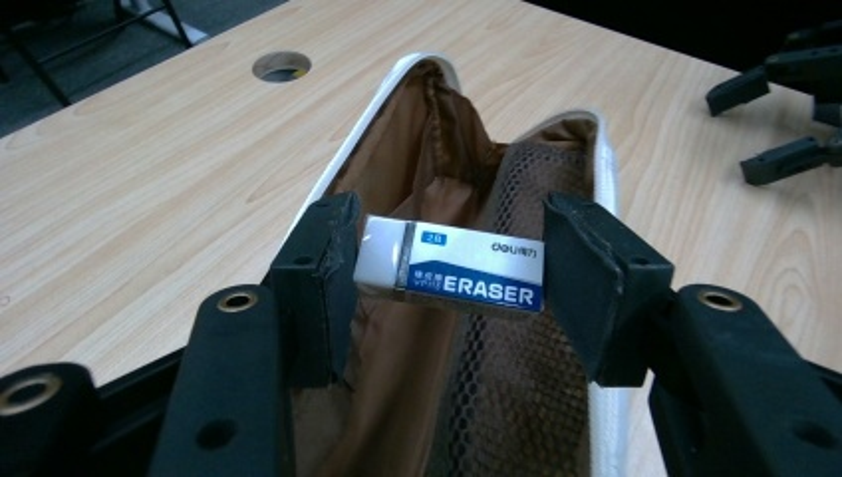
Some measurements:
Question: Express the location of the pouch relative to the camera as a 3D vector in centimeters, with the axes being x right, y down, z forward.
Answer: (1.5, 5.5, 14.7)

Question: Using a camera-centered coordinate system with x right, y down, z forward, where is the eraser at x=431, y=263, in centimeters?
Answer: (0.3, 0.6, 10.4)

